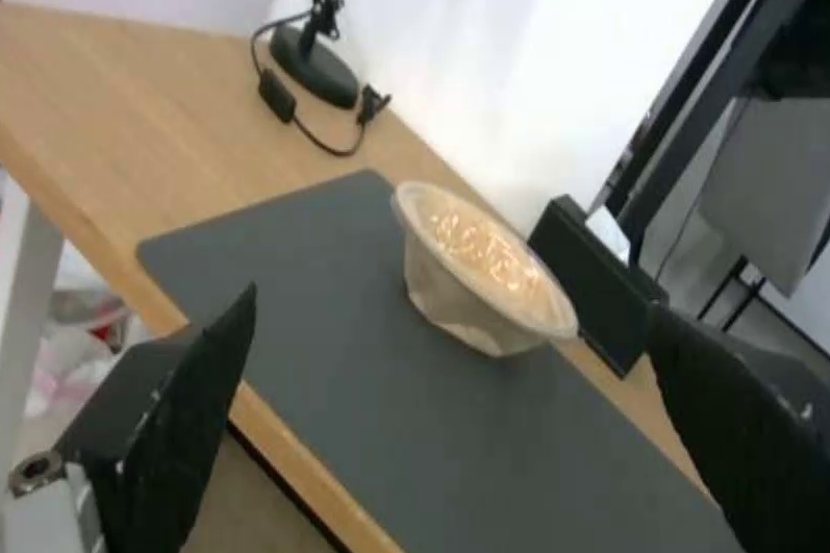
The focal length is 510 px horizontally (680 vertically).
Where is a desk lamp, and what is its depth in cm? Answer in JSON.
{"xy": [301, 54], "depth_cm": 75.1}
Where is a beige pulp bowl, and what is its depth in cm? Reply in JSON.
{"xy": [488, 311], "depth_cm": 46.3}
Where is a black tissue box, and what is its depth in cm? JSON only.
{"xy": [613, 294], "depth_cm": 69.7}
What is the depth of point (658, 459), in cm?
61.1
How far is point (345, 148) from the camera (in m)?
0.686
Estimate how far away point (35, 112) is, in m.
0.394
